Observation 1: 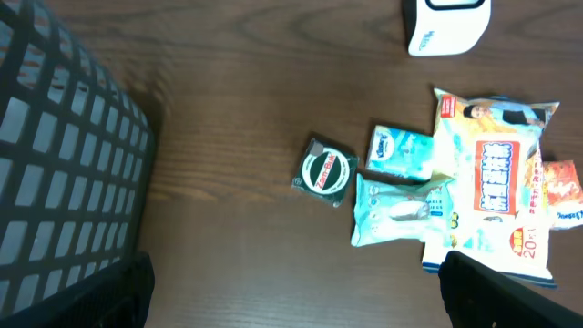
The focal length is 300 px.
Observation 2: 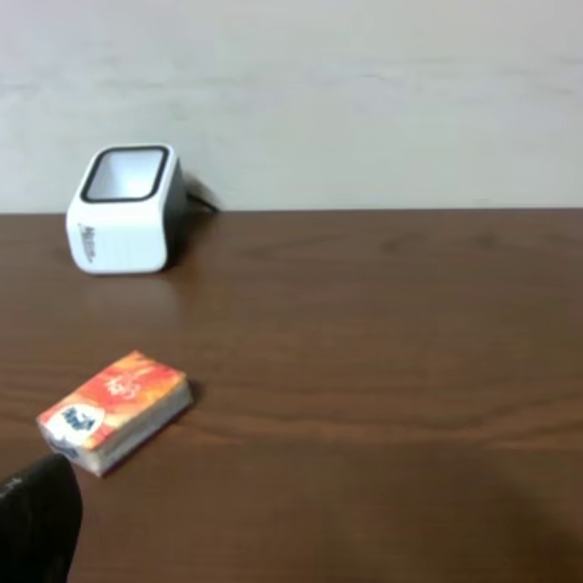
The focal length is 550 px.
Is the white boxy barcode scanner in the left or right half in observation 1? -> Right.
